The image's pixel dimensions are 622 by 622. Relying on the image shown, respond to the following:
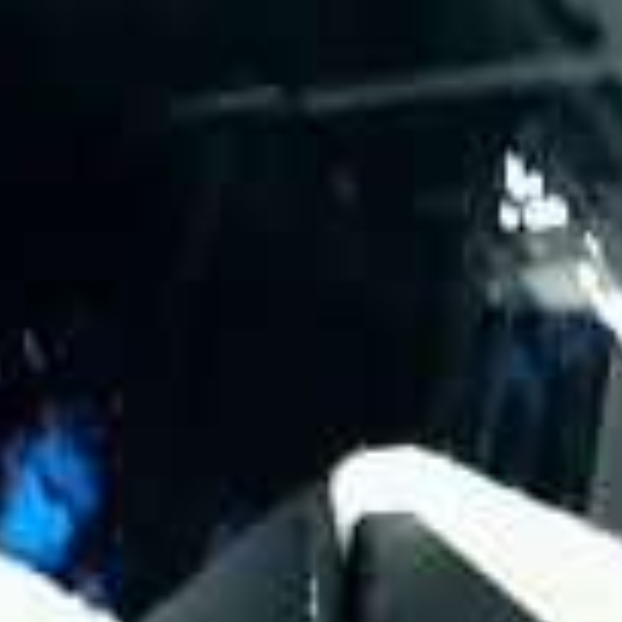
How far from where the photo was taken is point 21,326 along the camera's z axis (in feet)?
1.352

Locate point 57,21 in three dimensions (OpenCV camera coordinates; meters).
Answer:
(-0.074, -0.085, 0.424)

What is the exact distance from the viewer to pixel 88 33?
436mm

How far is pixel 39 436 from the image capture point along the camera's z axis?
0.418m

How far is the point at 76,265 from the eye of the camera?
1.419ft

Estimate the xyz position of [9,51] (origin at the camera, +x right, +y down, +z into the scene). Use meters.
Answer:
(-0.084, -0.073, 0.407)

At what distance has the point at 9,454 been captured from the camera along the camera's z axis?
407mm

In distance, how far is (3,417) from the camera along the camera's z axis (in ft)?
1.327

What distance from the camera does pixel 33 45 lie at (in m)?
0.415

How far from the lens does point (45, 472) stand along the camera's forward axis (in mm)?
420

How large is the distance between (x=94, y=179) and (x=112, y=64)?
0.122ft

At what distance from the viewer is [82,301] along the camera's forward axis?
43.4cm

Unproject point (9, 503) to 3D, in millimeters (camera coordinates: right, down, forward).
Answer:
(-84, 54, 407)
